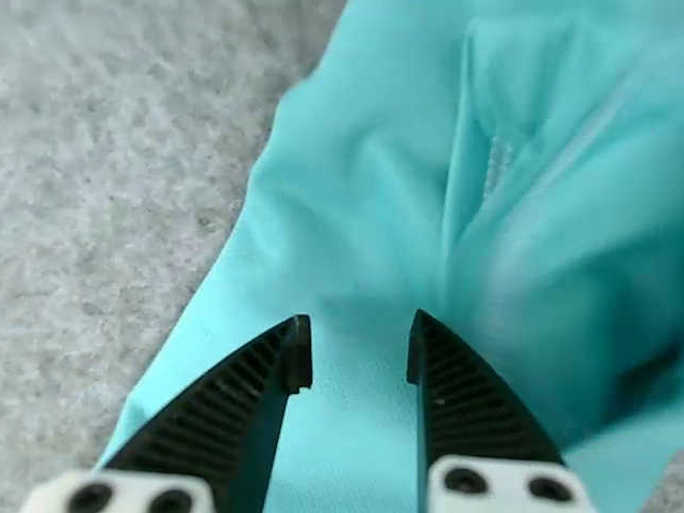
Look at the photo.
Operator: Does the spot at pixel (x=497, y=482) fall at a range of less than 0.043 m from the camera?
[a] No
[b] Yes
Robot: [a] No
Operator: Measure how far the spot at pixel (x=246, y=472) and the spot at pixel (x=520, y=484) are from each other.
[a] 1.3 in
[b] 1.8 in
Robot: [b] 1.8 in
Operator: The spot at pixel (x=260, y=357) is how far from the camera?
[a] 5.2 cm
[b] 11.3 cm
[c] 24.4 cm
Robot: [b] 11.3 cm
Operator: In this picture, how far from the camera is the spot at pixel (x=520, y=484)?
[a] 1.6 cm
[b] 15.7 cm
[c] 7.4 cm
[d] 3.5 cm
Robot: [c] 7.4 cm
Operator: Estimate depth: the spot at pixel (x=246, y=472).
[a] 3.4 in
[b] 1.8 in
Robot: [a] 3.4 in
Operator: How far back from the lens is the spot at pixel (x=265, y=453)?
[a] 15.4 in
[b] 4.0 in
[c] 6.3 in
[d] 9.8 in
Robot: [b] 4.0 in
